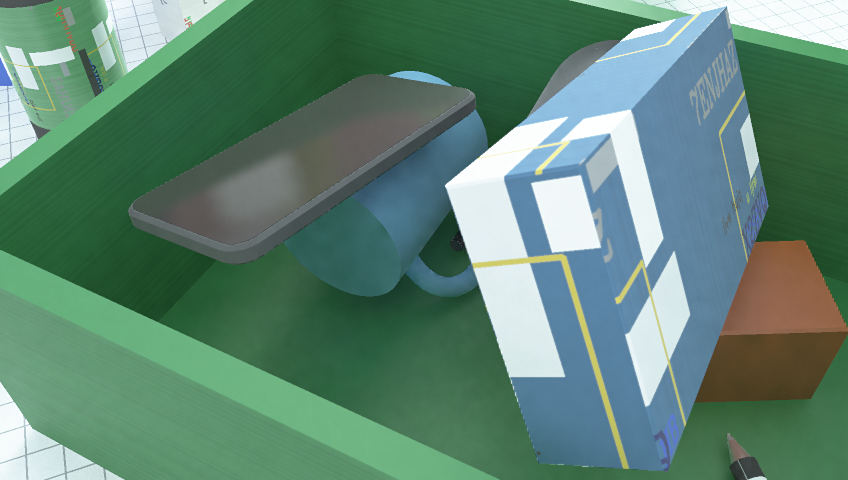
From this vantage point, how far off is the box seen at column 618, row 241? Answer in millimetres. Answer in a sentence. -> The camera's distance to the box seen at column 618, row 241 comes out to 200 mm.
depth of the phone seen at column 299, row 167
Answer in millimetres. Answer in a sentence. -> The phone seen at column 299, row 167 appears at a camera distance of 316 mm.
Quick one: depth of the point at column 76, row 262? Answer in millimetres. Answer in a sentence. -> Along the camera's viewing axis, the point at column 76, row 262 is 336 mm out.
